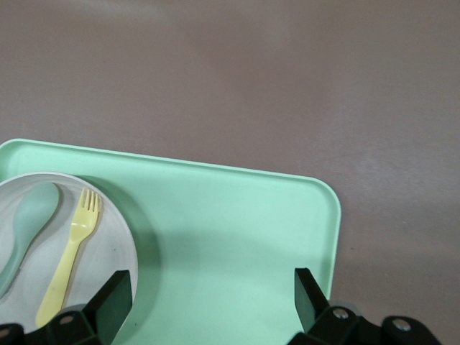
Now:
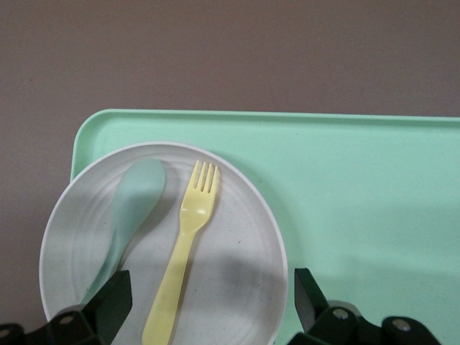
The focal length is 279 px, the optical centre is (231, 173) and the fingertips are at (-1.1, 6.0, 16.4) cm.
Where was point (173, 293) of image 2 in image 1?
[61, 285]
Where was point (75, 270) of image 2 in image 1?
out of view
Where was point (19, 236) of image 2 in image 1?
out of view
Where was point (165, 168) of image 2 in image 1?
[61, 190]
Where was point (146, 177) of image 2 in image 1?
[44, 198]
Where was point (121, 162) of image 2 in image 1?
[26, 183]
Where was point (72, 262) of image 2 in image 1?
out of view
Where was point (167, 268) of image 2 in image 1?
[58, 266]
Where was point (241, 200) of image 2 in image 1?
[116, 220]
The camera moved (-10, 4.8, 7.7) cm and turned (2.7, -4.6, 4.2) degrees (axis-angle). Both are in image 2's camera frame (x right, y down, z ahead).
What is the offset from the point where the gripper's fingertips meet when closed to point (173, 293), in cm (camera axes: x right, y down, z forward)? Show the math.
Same point in image 1: (61, 285)
Lens distortion: small
Corrected for the turn = (61, 285) rotated by (-2.7, 4.6, -4.2) degrees = (96, 307)
Parallax in x = 96 - 173 = -77 px
Pixels from centre = 96 - 231 = -135 px
Depth = (focal length * move right - pixels from centre * move ahead) / parallax = (279 * (-10) - (-135) * 7.7) / (-77) = (-2790 - (-1039.5)) / (-77) = -1750.5 / (-77) = 22.7 cm
Right of the camera = (x - centre x) * depth / focal length = (173 - 231) * 22.7 / 279 = -4.7 cm
Down from the camera = (y - centre y) * depth / focal length = (293 - 173) * 22.7 / 279 = 9.8 cm
Offset = (right, down, depth) - fingertips = (-4.7, 9.8, 22.7) - (-1.1, 6.0, 16.4) = (-3.6, 3.8, 6.3) cm
Between the fingers? no
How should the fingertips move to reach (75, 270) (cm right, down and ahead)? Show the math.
Same point in image 1: out of view, so can't triangulate
Depth: about 23.0 cm
Right of the camera: about -13.0 cm
Down from the camera: about 8.1 cm
Offset = (right, down, depth) - fingertips = (-13.0, 8.1, 23.0) - (-1.1, 6.0, 16.4) = (-11.9, 2.1, 6.6) cm
Between the fingers? no
